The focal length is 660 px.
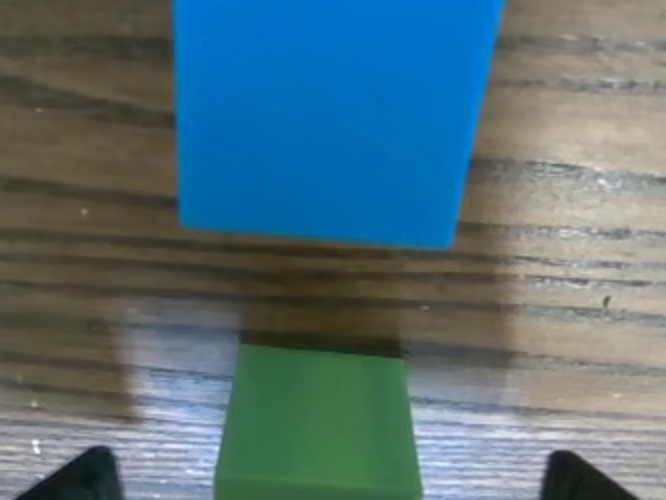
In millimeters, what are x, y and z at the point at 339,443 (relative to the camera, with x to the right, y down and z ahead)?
(1, 25, 85)

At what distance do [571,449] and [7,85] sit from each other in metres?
0.103

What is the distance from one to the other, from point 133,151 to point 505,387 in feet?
0.220

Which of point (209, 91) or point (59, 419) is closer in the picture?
point (209, 91)

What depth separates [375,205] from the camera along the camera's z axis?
6.2cm

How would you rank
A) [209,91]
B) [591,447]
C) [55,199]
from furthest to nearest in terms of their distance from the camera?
[591,447] > [55,199] > [209,91]

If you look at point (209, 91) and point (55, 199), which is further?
point (55, 199)

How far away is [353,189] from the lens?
0.200ft

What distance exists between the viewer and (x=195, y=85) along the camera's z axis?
57 millimetres

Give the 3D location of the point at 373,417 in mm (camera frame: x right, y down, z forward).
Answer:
(6, 23, 90)

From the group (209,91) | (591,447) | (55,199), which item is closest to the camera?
(209,91)

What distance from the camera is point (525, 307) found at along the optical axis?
0.098 meters

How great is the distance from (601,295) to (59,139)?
0.260 ft

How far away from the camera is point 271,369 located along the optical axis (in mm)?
96

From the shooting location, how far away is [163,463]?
0.370 ft

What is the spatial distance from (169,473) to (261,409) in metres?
0.036

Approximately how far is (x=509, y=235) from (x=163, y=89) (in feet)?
0.165

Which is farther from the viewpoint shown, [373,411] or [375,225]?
[373,411]

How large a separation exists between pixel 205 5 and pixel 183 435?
78 mm

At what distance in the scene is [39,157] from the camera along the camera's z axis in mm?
86

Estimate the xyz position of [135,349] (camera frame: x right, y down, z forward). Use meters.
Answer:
(-0.031, 0.015, 0.101)

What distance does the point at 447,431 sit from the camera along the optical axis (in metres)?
0.110

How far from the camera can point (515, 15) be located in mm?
78
